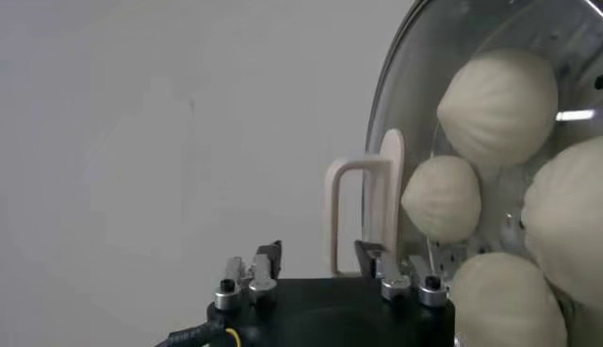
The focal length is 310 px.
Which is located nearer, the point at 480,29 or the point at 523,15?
the point at 523,15

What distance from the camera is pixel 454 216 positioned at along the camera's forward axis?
0.249m

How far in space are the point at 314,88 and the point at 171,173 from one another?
0.902 ft

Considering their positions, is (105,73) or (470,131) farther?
(105,73)

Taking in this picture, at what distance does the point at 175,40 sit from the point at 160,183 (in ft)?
0.756

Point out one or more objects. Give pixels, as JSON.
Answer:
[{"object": "handle", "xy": [368, 212]}]

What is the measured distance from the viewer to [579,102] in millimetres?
171

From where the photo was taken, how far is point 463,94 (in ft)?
0.666

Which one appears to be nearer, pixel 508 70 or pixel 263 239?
pixel 508 70

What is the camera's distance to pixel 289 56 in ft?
1.634

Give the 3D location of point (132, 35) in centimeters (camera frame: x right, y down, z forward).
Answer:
(-27.1, -22.1, 48.2)

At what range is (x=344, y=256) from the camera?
541 mm

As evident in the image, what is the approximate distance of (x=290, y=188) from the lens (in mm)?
526

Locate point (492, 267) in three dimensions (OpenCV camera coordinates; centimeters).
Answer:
(12.1, 5.9, 19.8)

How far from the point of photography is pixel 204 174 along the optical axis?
20.36 inches

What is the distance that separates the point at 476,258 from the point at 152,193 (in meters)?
0.479

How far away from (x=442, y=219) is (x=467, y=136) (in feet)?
0.264

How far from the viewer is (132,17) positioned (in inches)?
18.85
